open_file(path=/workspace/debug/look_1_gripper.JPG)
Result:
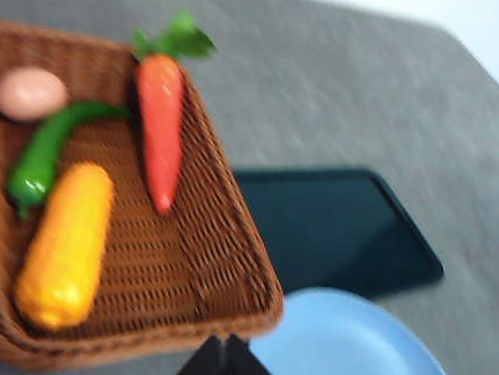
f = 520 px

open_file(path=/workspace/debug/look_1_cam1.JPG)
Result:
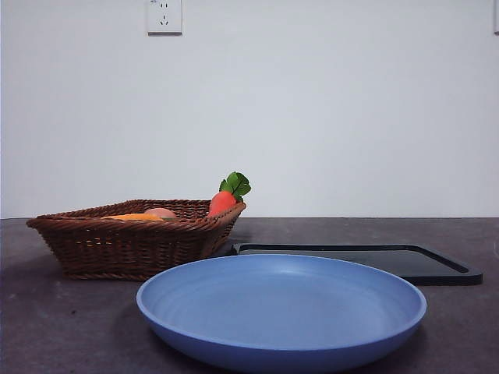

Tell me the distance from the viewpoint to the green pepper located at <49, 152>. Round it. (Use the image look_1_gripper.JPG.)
15 inches
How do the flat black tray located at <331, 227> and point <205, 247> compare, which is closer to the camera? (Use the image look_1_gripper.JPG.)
point <205, 247>
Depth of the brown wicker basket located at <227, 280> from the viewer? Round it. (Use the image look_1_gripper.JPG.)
15 inches
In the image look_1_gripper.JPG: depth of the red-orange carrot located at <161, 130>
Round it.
18 inches
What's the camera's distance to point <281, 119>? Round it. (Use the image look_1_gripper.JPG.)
25 inches
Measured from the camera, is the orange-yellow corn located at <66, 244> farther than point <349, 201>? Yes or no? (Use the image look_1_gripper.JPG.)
no
